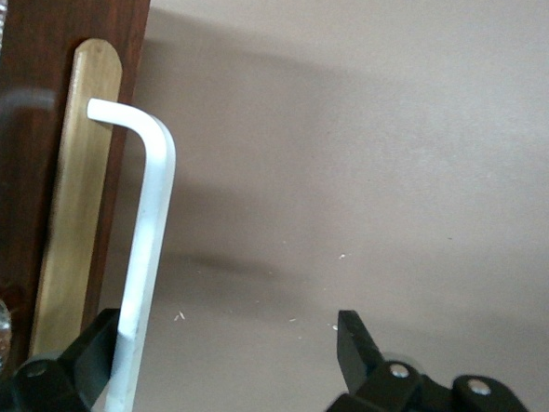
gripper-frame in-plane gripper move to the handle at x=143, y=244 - left: 0.028 meters, up: 0.047 meters
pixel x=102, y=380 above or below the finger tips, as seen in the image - below
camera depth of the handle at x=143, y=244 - 0.126 meters
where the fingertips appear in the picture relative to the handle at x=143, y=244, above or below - below
